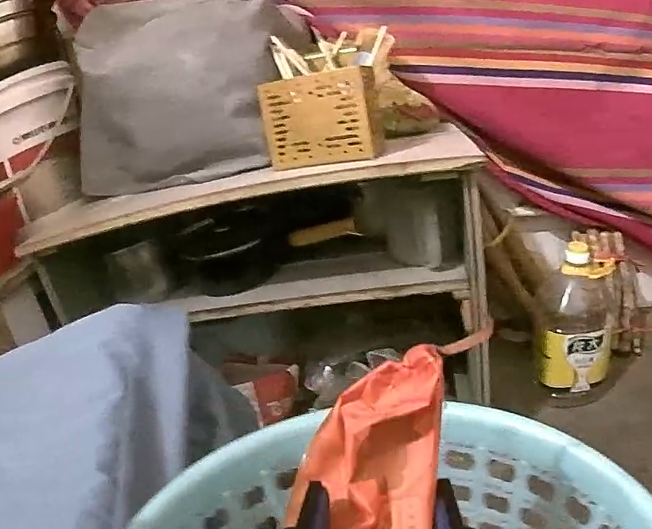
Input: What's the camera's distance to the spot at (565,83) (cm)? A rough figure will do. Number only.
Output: 87
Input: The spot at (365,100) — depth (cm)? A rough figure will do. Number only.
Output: 63
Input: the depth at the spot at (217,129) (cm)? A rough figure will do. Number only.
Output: 74
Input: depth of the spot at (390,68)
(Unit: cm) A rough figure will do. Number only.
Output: 92
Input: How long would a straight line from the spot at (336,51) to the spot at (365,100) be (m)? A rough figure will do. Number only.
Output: 0.11
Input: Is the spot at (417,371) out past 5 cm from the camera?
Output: Yes
